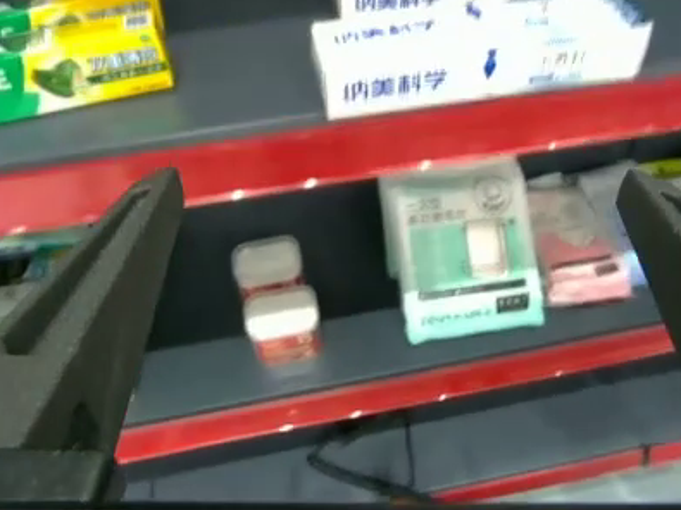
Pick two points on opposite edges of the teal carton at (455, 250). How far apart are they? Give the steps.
True span ≈ 18.0 cm
Endpoints: (391, 261), (532, 239)
Span in pixels = √((532 − 391)² + (261 − 239)²) = 143 px
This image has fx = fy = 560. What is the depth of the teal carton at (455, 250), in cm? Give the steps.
Depth = focal length × true span / span in pixels = 560 × 18.0 / 143 = 70.5 cm
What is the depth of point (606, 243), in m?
0.751
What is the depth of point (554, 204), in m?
0.792
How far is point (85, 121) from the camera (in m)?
0.379
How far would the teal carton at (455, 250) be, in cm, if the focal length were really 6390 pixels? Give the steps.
Depth = focal length × true span / span in pixels = 6390 × 18.0 / 143 = 804.3 cm
